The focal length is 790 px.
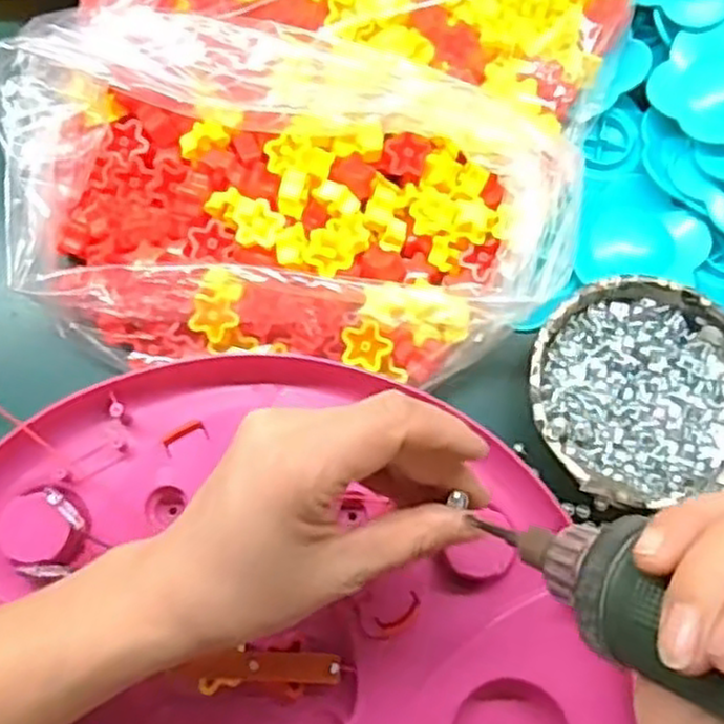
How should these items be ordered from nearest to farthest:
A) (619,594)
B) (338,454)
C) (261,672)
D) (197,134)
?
(619,594) → (338,454) → (261,672) → (197,134)

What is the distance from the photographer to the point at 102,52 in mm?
394

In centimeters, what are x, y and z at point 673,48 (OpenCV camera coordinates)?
(18.4, -18.7, 46.3)

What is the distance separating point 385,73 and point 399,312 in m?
0.127

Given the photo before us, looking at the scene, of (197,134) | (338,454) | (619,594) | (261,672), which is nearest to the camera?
(619,594)

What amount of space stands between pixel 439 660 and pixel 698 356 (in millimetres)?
205

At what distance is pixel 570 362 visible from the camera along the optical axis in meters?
0.418

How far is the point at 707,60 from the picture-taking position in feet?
1.514

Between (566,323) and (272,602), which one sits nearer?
(272,602)

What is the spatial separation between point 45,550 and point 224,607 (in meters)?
0.127

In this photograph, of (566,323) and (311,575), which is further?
(566,323)

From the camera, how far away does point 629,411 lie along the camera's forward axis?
41.6cm

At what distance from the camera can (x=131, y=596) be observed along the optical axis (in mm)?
291

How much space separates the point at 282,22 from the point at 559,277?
0.670 ft

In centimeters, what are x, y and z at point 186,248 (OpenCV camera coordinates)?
(-9.6, -6.3, 42.3)

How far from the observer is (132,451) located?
0.395 metres

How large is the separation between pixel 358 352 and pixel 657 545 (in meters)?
0.228

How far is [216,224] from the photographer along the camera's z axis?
0.425m

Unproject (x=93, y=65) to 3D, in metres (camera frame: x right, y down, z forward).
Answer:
(-0.139, -0.153, 0.392)

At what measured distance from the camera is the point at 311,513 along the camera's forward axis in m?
0.272

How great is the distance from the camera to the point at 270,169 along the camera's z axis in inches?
16.68

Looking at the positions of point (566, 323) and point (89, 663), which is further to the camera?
point (566, 323)

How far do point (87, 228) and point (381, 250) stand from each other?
6.24 inches
